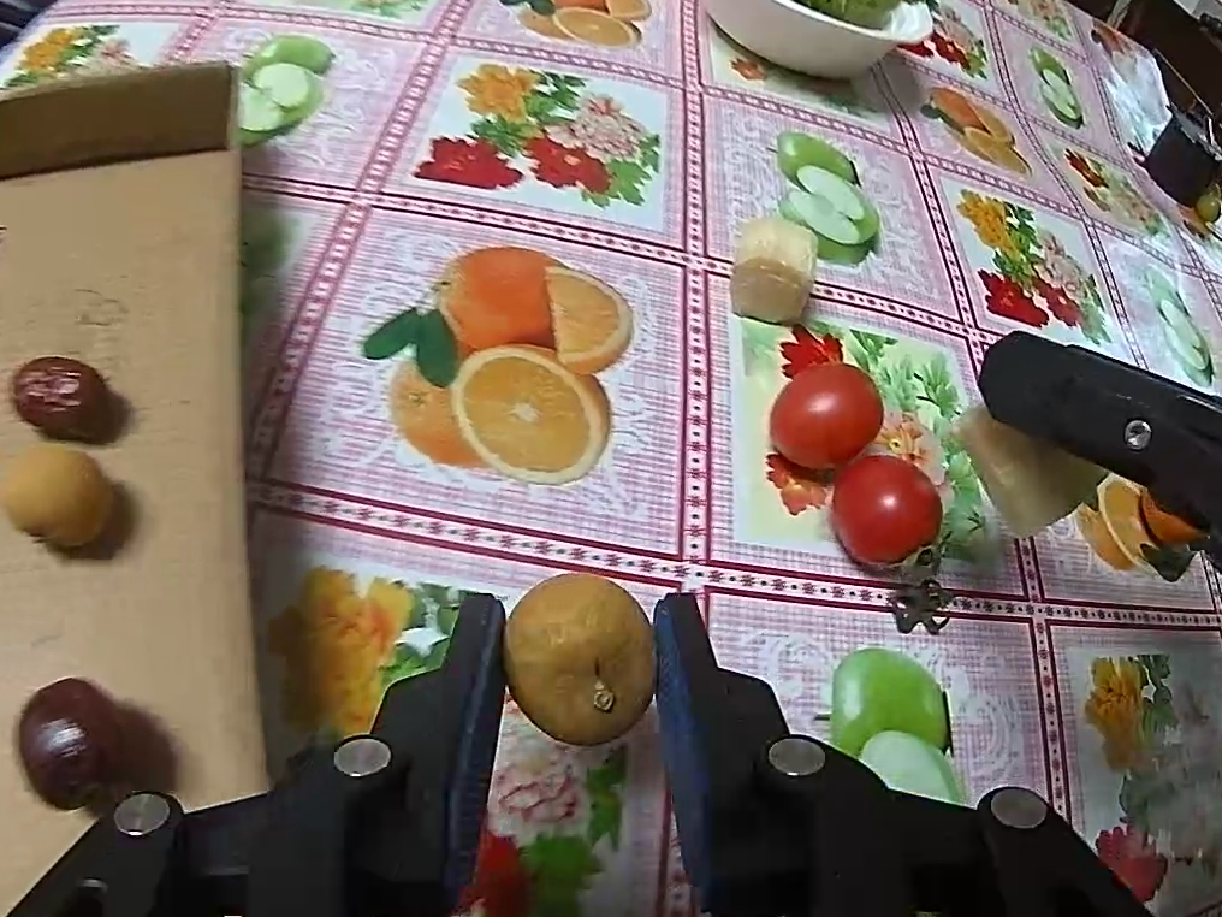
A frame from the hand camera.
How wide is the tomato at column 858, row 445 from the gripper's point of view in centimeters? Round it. 4 centimetres
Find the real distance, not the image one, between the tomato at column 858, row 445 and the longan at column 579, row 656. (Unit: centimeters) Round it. 13 centimetres
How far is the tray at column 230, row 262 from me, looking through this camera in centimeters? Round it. 18 centimetres
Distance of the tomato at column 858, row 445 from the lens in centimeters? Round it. 21 centimetres
